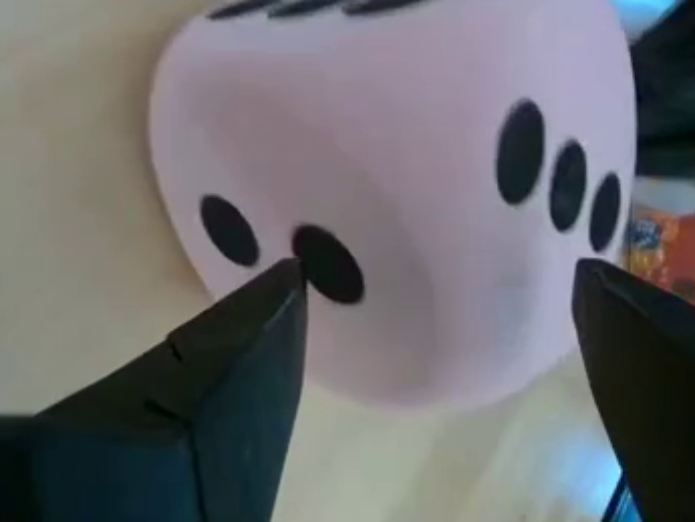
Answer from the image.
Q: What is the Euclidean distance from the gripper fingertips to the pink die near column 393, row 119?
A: 31 mm
